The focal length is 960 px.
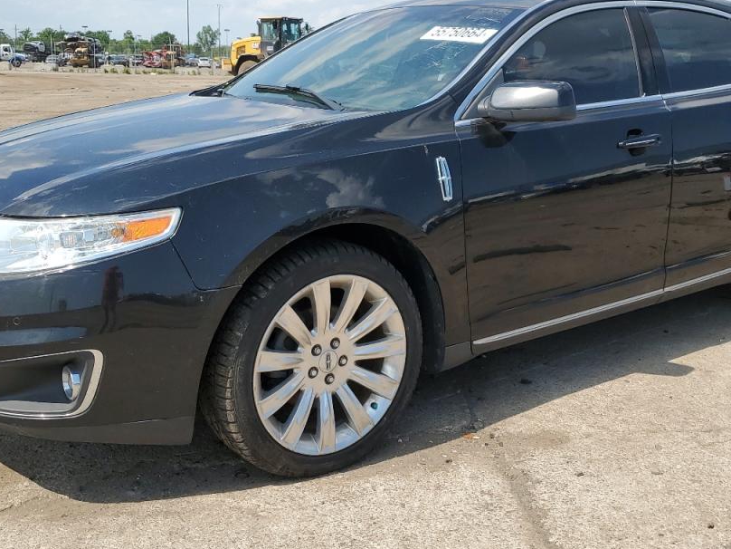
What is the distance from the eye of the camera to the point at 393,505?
3.04 metres

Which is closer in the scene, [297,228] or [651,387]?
[297,228]

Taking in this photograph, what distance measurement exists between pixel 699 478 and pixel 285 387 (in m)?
1.41

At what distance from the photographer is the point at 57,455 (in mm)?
3427

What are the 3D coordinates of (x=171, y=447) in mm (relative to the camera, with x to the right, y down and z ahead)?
(-690, 615, 3476)

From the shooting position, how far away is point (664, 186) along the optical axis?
158 inches

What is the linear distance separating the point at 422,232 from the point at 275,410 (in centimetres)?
78

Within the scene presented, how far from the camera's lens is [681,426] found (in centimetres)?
361

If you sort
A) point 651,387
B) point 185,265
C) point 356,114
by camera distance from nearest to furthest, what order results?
1. point 185,265
2. point 356,114
3. point 651,387

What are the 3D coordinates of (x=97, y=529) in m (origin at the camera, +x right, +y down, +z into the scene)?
(-0.80, 0.75, 2.92)

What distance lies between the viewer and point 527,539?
2.82 m

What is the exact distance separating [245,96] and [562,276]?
154 centimetres

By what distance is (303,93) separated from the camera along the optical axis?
3881mm

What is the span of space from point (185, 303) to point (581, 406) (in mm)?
1753

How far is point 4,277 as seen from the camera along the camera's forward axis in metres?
2.76

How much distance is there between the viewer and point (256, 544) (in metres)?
2.81

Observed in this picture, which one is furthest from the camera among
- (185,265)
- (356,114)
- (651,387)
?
(651,387)

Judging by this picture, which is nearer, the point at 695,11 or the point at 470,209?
the point at 470,209

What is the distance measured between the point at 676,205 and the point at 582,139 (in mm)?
629

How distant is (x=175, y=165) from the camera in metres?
2.95

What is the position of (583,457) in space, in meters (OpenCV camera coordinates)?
(0.76, 0.64, 3.36)

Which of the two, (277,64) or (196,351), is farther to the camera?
(277,64)

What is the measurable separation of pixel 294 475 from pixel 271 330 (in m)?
0.51
